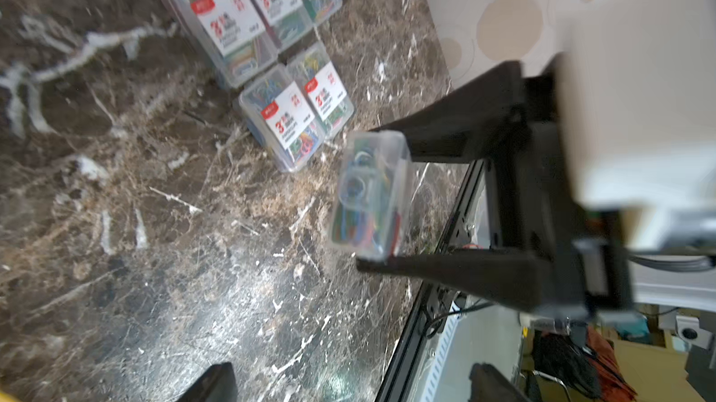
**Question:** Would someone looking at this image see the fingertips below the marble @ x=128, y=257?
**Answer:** yes

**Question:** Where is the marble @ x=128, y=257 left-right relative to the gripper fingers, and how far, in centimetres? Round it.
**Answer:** left 13

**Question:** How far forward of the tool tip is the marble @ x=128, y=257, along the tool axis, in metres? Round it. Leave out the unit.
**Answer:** 0.09

